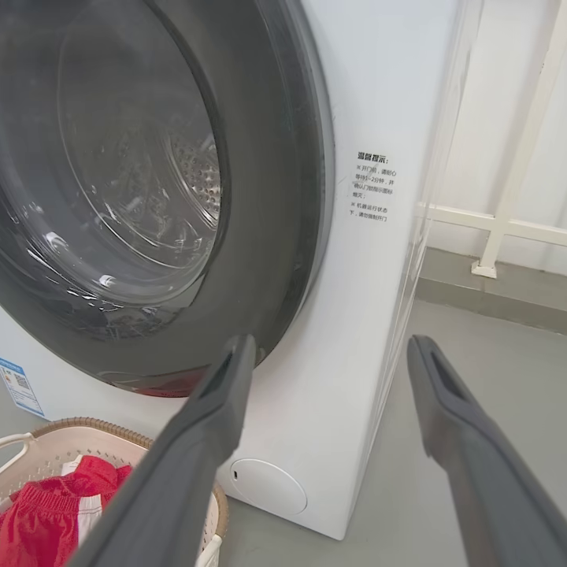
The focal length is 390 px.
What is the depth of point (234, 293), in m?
0.334
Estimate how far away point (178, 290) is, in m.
0.403
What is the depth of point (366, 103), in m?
0.255
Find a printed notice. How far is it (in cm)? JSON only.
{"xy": [372, 187], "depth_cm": 27.7}
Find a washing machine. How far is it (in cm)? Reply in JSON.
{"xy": [180, 150], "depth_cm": 36.4}
